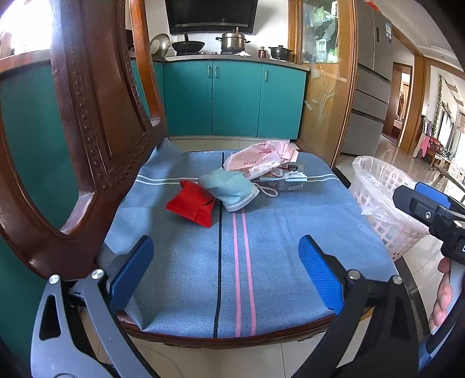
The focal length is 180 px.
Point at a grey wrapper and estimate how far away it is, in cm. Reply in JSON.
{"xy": [291, 182], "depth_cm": 28.0}
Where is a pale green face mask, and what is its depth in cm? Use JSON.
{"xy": [231, 187], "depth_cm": 24.8}
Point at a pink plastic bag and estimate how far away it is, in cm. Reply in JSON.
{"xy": [261, 158], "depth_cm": 30.6}
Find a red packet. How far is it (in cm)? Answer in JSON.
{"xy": [193, 206], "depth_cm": 24.5}
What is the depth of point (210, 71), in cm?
126.1
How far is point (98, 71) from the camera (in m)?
0.146
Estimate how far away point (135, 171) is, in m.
0.244
